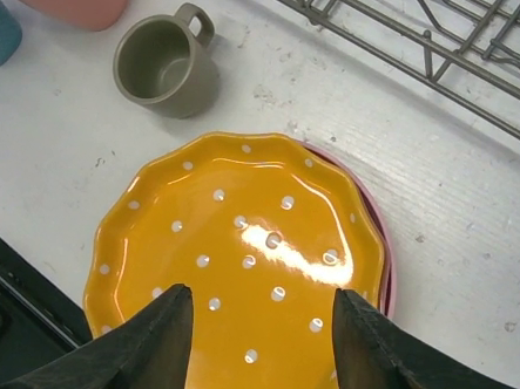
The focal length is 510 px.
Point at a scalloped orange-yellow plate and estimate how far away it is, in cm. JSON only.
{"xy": [238, 222], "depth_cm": 33.6}
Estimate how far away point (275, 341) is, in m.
0.31
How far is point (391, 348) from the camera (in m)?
0.10
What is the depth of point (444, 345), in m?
0.33
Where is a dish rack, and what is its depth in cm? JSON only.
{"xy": [438, 11], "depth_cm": 35.4}
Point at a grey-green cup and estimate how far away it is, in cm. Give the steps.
Position in the image: (166, 70)
Endpoints: (114, 66), (210, 58)
Size in the image = √((210 - 114)² + (66 - 58)²) = 96 px
True size ≈ 7.1 cm
Depth = focal length · true size / size in the image = 510 · 7.1 / 96 = 37.7 cm
